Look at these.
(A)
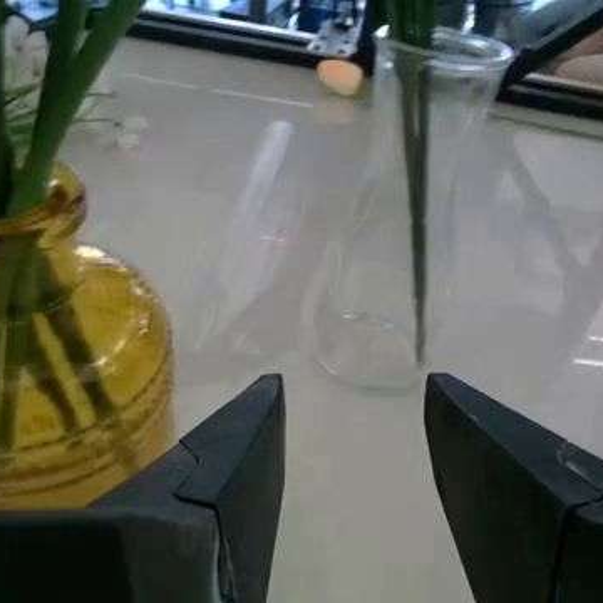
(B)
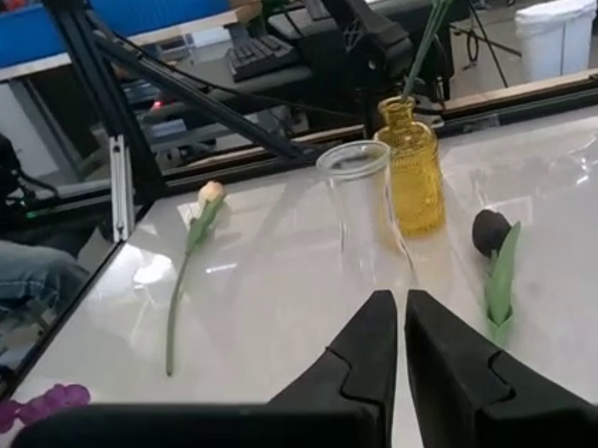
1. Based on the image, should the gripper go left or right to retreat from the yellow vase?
left
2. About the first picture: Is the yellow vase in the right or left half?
left
